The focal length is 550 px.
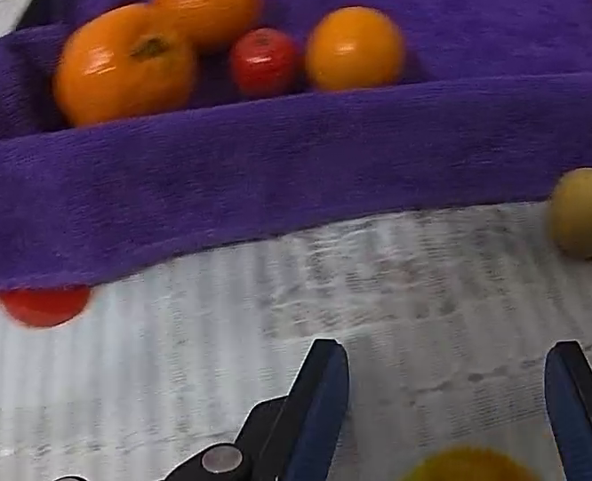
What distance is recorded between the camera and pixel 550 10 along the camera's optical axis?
0.222 meters

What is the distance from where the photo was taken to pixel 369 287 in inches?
5.65

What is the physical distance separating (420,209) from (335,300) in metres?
0.038

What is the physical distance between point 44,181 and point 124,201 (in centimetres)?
2.2

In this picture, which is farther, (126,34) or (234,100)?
(234,100)

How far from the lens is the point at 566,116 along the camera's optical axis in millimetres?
138

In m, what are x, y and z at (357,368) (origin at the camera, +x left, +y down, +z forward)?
(-0.014, 0.031, 0.130)

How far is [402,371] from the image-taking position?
5.03 inches

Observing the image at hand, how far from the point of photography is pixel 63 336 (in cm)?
14.0

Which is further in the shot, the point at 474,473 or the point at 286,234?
the point at 286,234

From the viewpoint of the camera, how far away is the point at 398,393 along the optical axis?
0.125 meters

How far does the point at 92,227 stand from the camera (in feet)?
0.457

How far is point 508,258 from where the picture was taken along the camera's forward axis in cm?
14.5

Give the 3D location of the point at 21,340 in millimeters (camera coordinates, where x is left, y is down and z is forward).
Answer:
(79, 27, 139)

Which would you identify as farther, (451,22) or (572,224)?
(451,22)

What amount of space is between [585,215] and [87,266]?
0.448 feet

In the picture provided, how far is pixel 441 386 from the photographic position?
0.124 m

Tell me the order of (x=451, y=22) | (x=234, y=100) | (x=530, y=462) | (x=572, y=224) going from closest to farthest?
1. (x=530, y=462)
2. (x=572, y=224)
3. (x=234, y=100)
4. (x=451, y=22)

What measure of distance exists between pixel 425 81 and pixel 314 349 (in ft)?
0.379

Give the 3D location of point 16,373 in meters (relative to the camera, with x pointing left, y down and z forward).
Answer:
(0.078, 0.035, 0.133)

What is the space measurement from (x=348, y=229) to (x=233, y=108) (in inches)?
1.91

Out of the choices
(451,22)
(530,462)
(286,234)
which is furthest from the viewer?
(451,22)
